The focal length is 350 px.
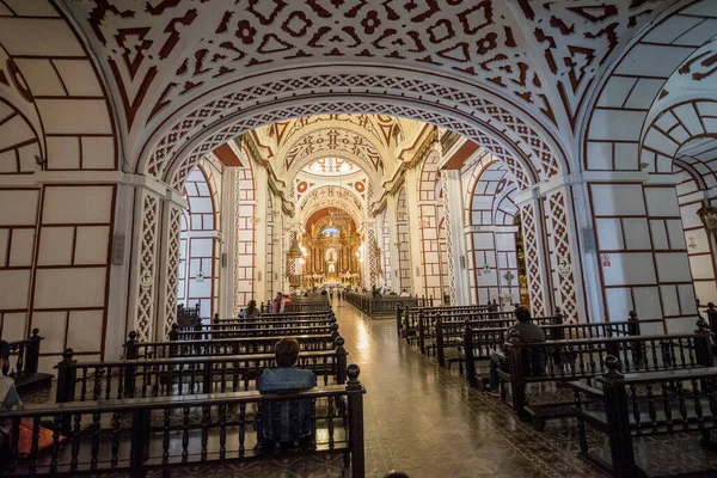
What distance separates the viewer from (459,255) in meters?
13.3

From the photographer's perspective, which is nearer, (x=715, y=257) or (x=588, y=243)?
(x=588, y=243)

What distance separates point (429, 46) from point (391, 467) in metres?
6.64

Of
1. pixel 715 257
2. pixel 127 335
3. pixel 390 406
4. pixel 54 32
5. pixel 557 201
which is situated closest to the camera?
pixel 390 406

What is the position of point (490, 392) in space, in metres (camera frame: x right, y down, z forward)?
(1.78, 2.07, 4.68)

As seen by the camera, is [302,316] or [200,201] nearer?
[302,316]

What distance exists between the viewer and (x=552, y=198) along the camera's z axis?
7691mm

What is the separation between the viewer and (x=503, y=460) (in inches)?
115

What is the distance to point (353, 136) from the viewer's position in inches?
878

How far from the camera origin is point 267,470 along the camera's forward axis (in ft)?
9.04

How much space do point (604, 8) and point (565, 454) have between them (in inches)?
251

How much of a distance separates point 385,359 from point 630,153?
662 centimetres

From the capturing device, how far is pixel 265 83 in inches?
275

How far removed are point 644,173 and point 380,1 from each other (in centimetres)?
631

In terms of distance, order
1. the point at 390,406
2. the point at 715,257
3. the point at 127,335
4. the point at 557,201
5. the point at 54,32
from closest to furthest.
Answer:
the point at 390,406, the point at 54,32, the point at 127,335, the point at 557,201, the point at 715,257

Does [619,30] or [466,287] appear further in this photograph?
[466,287]

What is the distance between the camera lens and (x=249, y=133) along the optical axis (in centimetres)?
1316

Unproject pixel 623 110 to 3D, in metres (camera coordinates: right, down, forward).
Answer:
(5.34, -2.59, 7.01)

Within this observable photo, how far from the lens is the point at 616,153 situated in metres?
7.20

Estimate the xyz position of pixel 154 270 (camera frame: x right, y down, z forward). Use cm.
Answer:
(-406, 63, 692)

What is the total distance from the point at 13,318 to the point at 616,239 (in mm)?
11132

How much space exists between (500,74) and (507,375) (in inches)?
226

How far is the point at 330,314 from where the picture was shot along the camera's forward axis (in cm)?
736
